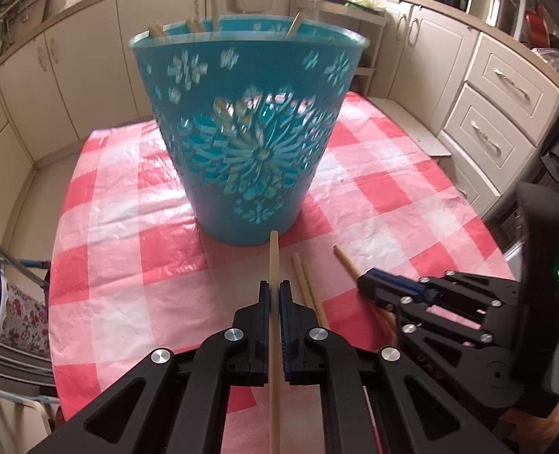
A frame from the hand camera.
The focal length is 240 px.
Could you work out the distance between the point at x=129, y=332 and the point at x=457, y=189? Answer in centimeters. 41.3 cm
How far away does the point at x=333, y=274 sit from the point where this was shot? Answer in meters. 0.188 m
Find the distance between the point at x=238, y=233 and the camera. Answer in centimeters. 17.7 cm
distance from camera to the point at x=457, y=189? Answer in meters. 0.265 m
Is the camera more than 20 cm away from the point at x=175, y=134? no
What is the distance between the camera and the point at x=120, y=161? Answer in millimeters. 235 mm
